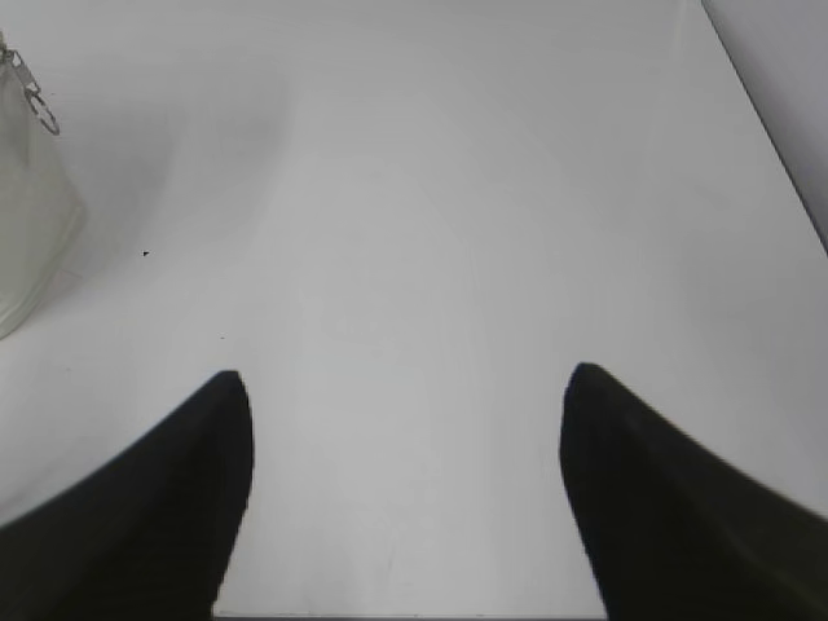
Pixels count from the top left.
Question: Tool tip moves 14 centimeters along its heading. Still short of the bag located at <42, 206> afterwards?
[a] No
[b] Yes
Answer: b

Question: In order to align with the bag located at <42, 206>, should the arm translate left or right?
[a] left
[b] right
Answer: a

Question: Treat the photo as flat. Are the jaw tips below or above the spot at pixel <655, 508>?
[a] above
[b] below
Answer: a

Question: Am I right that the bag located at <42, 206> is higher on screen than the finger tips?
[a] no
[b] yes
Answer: b

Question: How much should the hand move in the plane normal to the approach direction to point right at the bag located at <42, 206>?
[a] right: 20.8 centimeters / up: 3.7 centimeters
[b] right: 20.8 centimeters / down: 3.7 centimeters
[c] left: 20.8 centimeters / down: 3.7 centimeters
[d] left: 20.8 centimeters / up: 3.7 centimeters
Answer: c

